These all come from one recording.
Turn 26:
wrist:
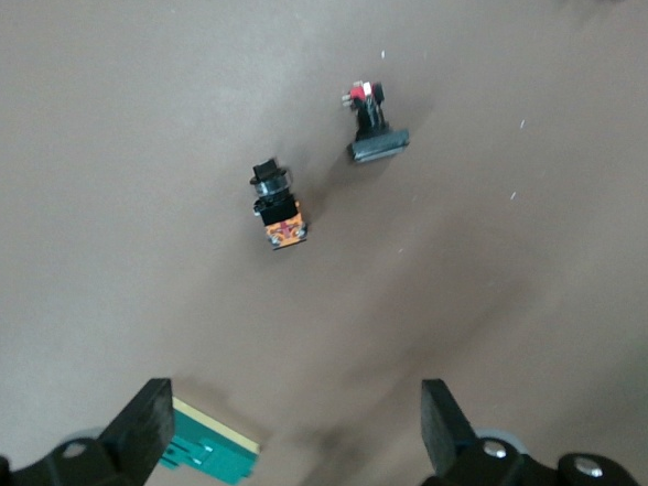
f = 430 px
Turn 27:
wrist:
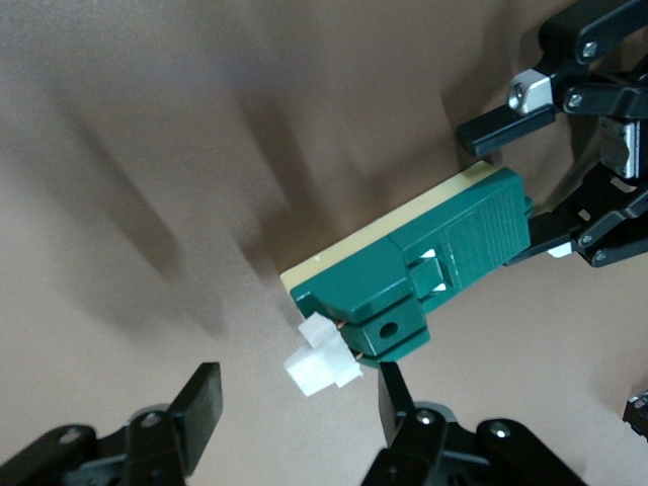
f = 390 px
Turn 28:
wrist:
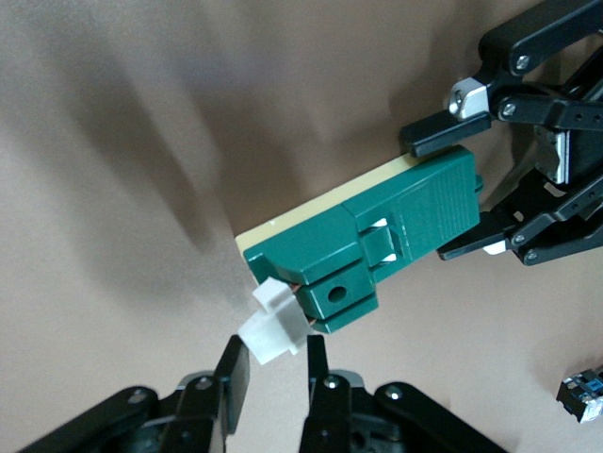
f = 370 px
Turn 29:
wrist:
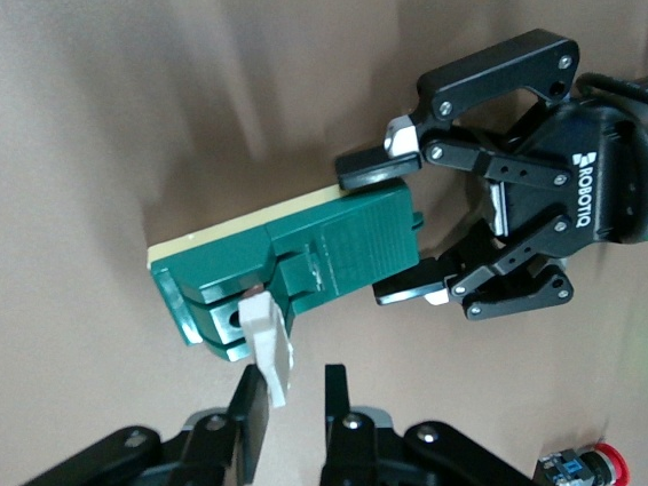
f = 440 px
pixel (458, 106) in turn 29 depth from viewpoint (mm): 173
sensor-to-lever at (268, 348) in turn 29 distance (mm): 153
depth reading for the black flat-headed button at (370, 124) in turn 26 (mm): 363
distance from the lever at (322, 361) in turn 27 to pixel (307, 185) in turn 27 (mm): 75
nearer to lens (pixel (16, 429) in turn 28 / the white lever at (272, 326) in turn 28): white lever at (272, 326) in turn 28
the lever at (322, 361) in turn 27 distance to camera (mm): 160
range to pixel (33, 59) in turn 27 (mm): 124
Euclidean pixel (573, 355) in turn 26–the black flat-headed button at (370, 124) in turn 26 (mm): 350
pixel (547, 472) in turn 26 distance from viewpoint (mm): 103
